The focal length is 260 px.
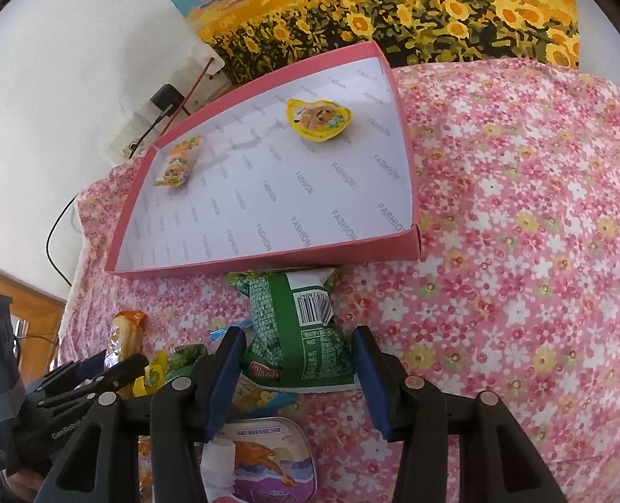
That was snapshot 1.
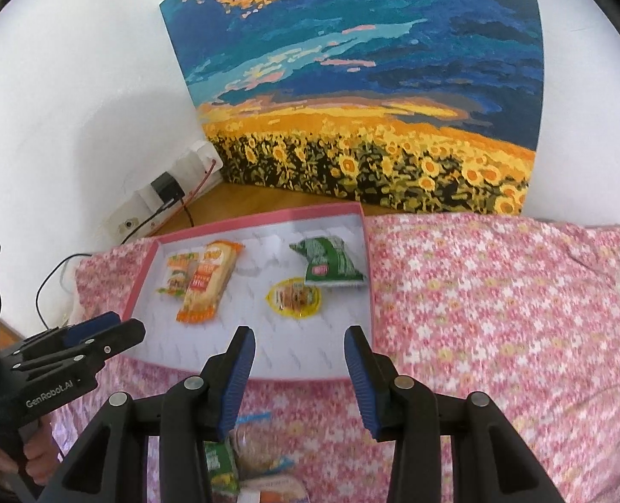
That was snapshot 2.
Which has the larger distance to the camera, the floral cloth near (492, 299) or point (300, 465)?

The floral cloth near (492, 299).

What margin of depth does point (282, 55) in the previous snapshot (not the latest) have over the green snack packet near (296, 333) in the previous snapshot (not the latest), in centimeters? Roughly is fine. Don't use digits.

Eighteen centimetres.

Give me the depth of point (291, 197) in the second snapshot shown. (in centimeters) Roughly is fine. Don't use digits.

Forty centimetres.

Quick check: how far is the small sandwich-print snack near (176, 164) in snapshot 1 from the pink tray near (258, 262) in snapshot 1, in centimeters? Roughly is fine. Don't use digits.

Seventeen centimetres.

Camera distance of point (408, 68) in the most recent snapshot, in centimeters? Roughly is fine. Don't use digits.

Nineteen centimetres.

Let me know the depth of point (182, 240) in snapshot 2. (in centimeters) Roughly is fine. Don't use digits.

Thirty-two centimetres.

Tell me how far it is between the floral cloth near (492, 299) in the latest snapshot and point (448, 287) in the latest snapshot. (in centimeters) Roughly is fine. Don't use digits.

Five centimetres.

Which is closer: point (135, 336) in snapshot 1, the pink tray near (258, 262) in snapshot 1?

The pink tray near (258, 262) in snapshot 1.

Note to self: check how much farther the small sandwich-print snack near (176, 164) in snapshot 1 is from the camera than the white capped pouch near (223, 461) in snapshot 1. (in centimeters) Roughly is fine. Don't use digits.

Fourteen centimetres.

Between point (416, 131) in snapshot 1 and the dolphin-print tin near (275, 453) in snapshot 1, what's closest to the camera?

The dolphin-print tin near (275, 453) in snapshot 1.

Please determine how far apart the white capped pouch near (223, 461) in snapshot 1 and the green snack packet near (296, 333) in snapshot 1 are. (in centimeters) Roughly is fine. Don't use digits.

Seven centimetres.

